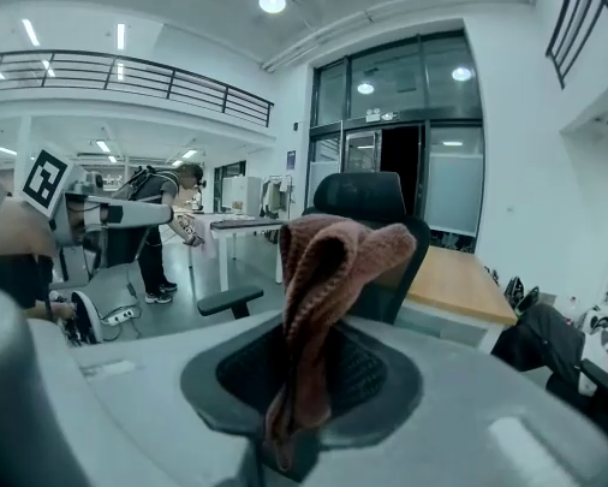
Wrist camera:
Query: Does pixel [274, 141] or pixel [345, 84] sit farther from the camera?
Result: pixel [274, 141]
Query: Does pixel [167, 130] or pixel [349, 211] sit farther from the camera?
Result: pixel [167, 130]
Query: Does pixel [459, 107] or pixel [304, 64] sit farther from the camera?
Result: pixel [304, 64]
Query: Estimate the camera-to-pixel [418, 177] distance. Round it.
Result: 2.6 meters
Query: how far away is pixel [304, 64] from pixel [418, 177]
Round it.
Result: 3.8 meters
